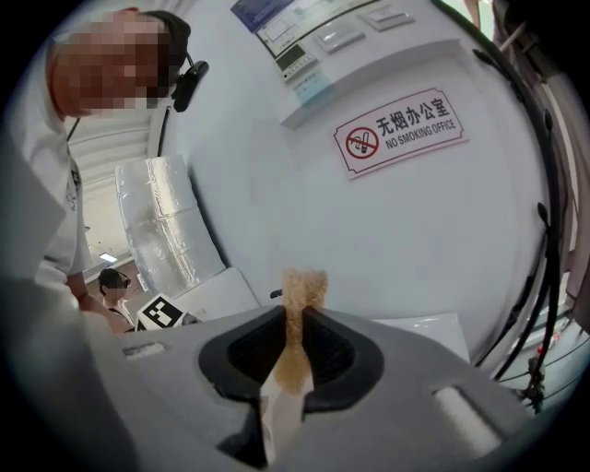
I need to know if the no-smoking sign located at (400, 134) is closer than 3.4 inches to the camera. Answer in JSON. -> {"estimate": false}
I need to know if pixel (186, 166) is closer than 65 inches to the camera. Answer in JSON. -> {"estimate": true}
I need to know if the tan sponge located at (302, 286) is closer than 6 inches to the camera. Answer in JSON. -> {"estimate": true}
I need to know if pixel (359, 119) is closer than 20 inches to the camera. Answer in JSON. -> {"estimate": true}
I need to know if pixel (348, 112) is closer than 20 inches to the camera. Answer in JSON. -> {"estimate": true}
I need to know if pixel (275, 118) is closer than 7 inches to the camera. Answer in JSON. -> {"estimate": false}
